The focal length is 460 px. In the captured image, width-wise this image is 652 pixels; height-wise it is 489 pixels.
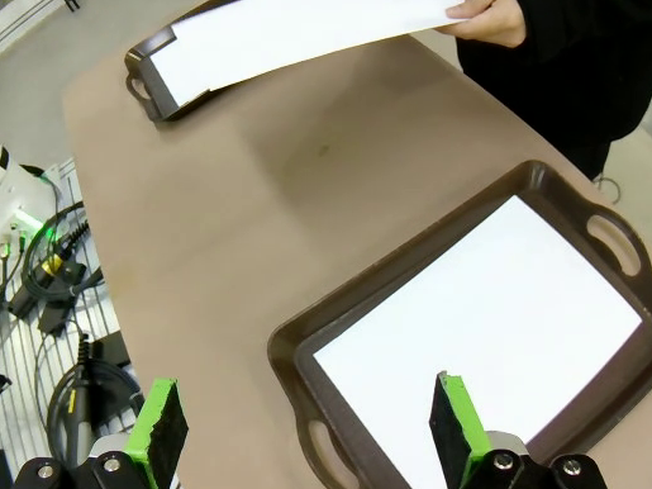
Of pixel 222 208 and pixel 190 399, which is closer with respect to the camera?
pixel 190 399

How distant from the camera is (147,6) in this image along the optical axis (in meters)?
2.59

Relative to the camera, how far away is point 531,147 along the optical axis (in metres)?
0.54

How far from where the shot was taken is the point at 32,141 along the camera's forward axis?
221.7 cm

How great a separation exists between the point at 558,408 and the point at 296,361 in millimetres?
278

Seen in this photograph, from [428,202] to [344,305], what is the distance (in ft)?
0.54

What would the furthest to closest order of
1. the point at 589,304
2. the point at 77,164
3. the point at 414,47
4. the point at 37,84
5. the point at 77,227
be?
the point at 37,84
the point at 77,227
the point at 77,164
the point at 414,47
the point at 589,304

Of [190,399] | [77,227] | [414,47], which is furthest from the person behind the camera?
[77,227]

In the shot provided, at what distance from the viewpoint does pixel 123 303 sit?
0.57m

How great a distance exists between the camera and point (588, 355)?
40.8cm

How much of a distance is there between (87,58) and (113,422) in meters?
2.62

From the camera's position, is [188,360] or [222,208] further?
[222,208]

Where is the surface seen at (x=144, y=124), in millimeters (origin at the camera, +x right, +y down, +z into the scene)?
(-311, -207, 730)

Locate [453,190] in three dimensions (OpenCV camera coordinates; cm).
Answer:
(15.5, -6.5, 53.8)

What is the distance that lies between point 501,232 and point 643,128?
4.961 ft

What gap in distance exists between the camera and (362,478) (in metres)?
0.41

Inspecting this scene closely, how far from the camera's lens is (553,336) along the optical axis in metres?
0.43

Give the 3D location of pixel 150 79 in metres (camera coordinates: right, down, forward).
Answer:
(-0.332, -0.315, 0.789)

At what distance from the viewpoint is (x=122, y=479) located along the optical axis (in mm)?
83

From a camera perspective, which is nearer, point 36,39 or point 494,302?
point 494,302

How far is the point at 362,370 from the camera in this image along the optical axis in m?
0.46

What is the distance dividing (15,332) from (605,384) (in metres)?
0.99

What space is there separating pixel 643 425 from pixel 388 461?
271mm
